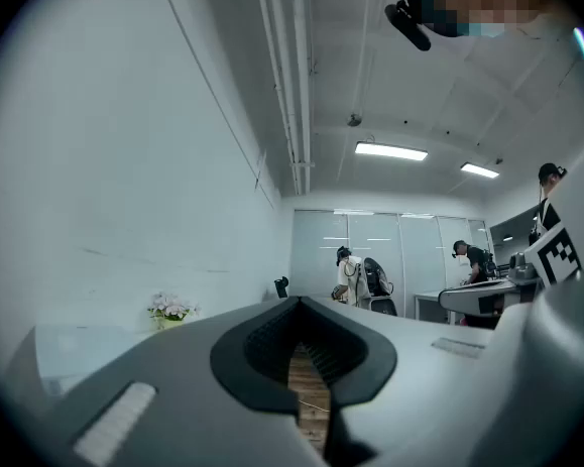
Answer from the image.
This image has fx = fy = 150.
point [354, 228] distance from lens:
2.78 m
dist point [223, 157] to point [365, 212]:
2.70 m
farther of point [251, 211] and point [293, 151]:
Point [293, 151]
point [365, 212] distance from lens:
2.83 m
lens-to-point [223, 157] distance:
1.02 m
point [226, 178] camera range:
1.10 m
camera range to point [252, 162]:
1.54 m
